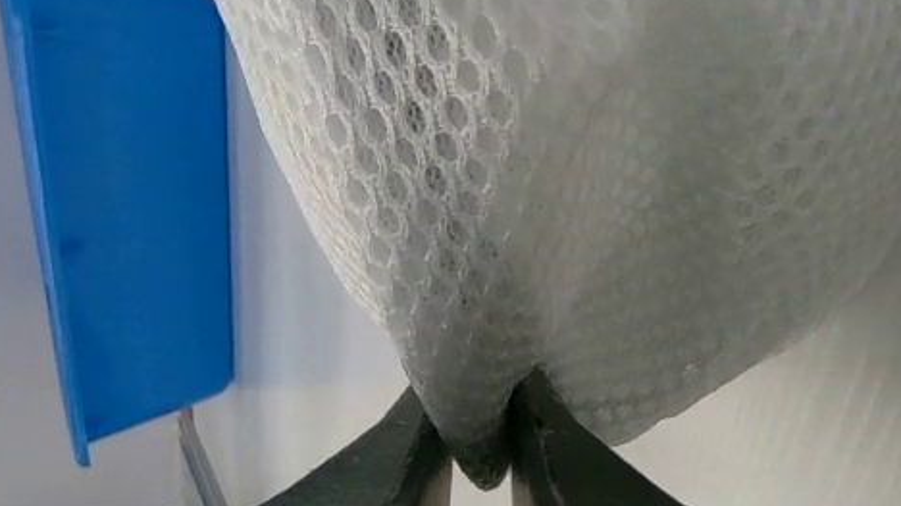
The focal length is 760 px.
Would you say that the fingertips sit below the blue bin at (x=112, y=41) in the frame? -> Yes.
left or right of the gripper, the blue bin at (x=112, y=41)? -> Left.
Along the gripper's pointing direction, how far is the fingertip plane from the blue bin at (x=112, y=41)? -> About 13.4 inches.
